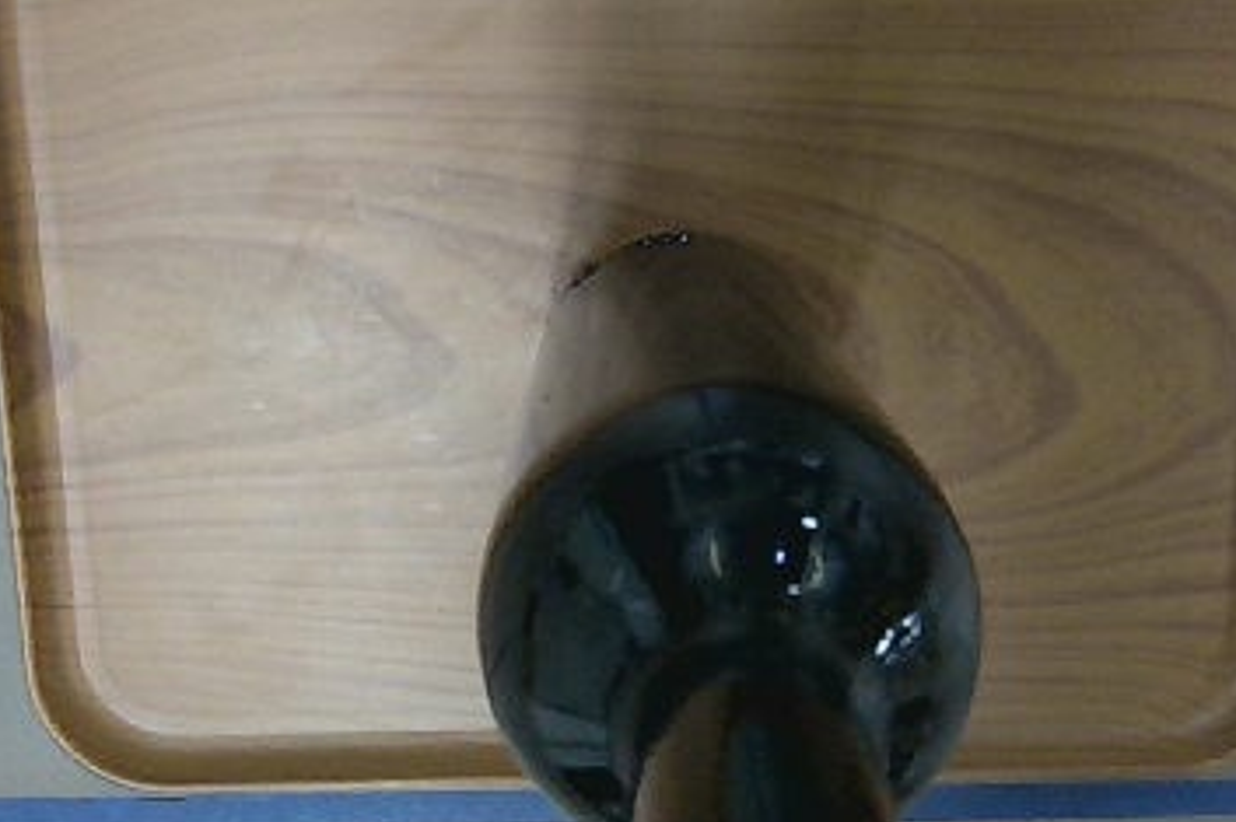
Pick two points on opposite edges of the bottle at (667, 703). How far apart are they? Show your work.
True size ≈ 6.3 cm
Opposite edges: (495, 703), (964, 703)
Size in pixels = 964 - 495 = 469 px
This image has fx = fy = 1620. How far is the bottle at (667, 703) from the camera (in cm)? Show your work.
Distance = focal length × true size / size in pixels = 1620 × 6.3 / 469 = 21.8 cm
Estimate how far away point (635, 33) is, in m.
0.364
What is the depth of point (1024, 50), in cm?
36.4
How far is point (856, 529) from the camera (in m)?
0.212
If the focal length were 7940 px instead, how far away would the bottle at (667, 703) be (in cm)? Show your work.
Distance = focal length × true size / size in pixels = 7940 × 6.3 / 469 = 106.7 cm
